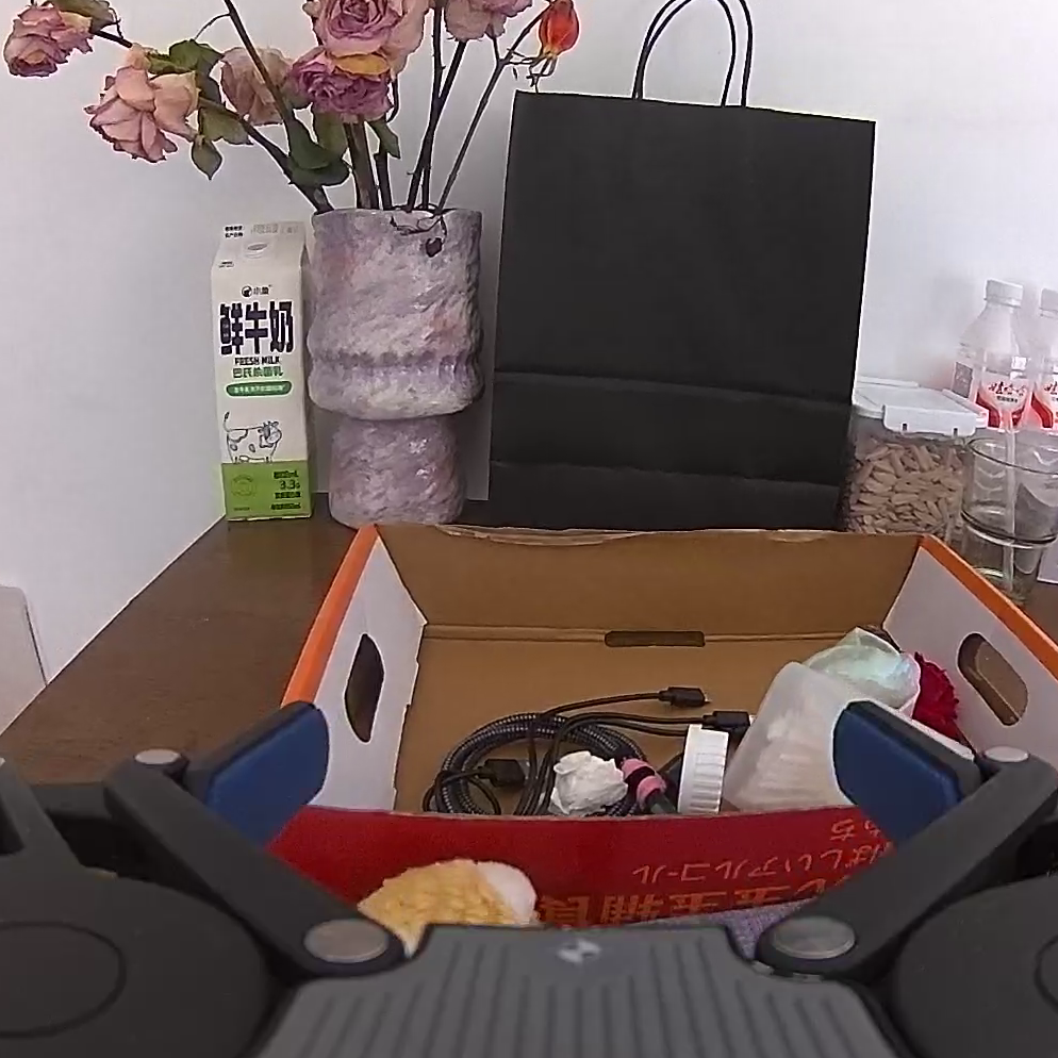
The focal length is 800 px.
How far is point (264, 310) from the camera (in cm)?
54.4
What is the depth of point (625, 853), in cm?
22.5
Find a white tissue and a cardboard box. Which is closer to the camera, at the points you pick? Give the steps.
White tissue: at (585, 782), depth ~ 30.1 cm
Cardboard box: at (443, 628), depth ~ 44.3 cm
Compare the depths: 30.1 < 44.3
Closer: white tissue
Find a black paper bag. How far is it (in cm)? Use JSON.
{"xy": [680, 253], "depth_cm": 51.3}
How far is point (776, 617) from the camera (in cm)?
45.9
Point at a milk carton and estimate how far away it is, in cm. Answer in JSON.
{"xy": [260, 259], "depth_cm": 53.4}
